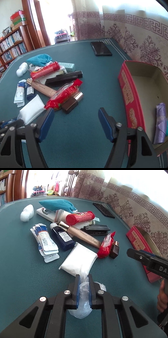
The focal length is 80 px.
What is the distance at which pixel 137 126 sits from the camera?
103 mm

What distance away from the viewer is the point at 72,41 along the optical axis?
0.48 meters

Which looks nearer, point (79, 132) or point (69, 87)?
point (79, 132)

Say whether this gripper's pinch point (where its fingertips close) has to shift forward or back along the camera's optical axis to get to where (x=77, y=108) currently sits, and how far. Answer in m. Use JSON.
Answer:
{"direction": "forward", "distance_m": 0.057}

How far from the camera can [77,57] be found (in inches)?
13.17

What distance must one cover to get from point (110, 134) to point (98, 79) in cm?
18.9

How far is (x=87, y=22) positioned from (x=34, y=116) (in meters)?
0.57

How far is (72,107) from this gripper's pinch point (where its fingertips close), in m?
0.05

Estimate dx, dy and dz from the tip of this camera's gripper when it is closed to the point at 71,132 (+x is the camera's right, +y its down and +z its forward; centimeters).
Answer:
(-1.2, 5.8, 2.0)

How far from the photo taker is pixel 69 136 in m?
0.14

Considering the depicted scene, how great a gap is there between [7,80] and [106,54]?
1.727 ft

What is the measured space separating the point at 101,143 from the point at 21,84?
29.8cm

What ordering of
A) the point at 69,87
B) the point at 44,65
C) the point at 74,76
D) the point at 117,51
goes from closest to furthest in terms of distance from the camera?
the point at 69,87
the point at 74,76
the point at 44,65
the point at 117,51

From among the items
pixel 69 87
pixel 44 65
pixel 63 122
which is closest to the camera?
pixel 63 122

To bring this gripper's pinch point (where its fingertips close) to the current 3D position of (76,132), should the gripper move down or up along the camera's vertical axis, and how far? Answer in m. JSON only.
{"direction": "down", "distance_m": 0.058}

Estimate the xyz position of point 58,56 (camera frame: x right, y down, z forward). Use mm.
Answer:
(-121, -138, 361)

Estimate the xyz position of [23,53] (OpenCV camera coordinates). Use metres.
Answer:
(-1.069, -0.584, 1.072)

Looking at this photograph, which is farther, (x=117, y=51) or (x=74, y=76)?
(x=117, y=51)

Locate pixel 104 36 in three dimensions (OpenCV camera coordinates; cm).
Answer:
(15.4, -33.6, 48.5)

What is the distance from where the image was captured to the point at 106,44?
1.358 feet

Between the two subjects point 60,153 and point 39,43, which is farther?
point 39,43

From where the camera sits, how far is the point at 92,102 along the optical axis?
0.631 ft

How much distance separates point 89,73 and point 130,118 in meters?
0.18

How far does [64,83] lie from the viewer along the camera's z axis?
22.4cm

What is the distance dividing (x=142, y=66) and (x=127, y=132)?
0.767 feet

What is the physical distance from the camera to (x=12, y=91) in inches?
9.15

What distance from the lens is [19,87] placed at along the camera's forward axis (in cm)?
20.7
